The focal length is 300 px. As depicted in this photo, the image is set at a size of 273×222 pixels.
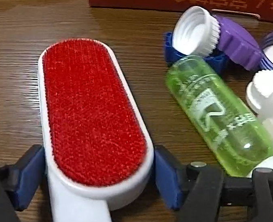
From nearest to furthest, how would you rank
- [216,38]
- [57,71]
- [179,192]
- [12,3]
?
[179,192], [57,71], [216,38], [12,3]

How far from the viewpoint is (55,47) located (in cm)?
19.9

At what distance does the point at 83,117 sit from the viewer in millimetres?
152

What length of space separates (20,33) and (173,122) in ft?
0.567

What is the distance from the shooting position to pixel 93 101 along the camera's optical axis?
161mm

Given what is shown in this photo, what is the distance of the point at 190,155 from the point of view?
18.0 centimetres

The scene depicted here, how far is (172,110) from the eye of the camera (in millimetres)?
207

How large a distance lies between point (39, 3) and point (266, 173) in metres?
0.304

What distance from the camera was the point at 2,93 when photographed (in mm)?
209

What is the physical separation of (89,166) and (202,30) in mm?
133

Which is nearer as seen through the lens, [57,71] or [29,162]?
[29,162]

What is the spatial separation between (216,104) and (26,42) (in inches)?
7.12

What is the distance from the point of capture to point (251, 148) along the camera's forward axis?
0.152 m

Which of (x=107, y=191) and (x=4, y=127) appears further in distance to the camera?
(x=4, y=127)

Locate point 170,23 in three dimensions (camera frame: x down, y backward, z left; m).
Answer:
(-0.085, -0.290, -0.034)

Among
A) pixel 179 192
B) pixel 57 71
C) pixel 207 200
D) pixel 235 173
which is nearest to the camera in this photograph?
pixel 207 200

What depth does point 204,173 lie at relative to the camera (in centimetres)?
10.4

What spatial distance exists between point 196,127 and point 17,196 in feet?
0.381

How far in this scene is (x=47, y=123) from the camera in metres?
0.148

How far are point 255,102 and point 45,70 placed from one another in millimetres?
147

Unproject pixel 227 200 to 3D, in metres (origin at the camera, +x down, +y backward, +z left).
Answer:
(0.032, -0.103, -0.033)

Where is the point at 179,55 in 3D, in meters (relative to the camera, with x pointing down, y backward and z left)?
(-0.039, -0.215, -0.031)

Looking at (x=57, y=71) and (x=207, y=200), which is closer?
(x=207, y=200)
